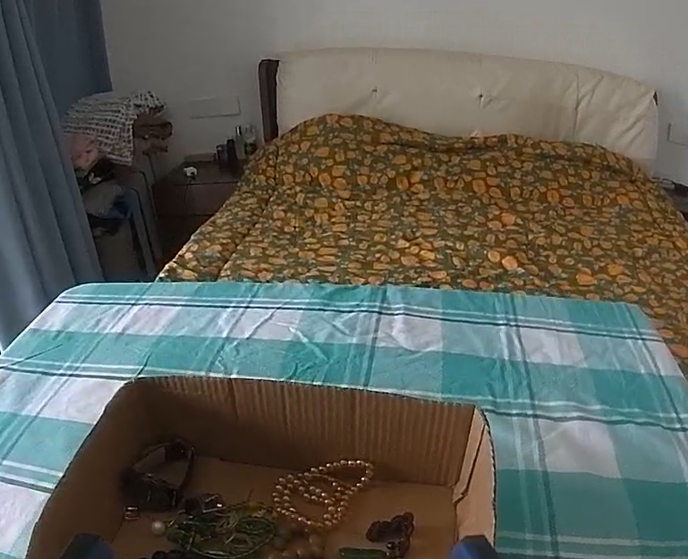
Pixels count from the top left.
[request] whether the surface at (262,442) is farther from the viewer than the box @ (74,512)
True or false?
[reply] True.
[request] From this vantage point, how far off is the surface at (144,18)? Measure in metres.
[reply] 2.345
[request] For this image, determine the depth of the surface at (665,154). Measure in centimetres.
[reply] 230.7
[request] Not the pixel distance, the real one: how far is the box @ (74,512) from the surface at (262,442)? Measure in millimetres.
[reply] 170
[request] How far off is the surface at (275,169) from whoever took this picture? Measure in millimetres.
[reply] 2134
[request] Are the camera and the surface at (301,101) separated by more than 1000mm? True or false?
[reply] True.
